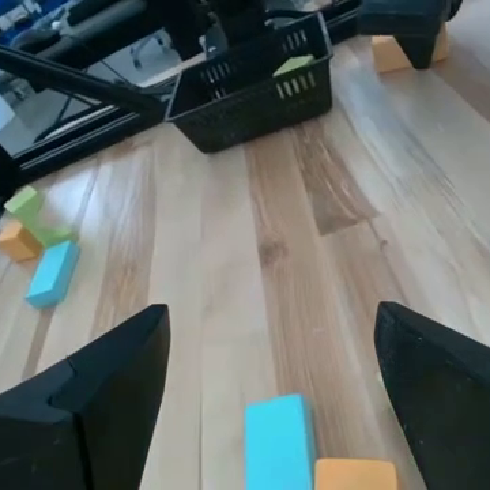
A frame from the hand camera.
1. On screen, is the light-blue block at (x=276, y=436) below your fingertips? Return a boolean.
true
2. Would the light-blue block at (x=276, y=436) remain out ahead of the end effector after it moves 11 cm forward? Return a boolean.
false
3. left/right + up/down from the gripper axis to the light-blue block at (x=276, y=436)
right 0.8 cm, down 8.9 cm
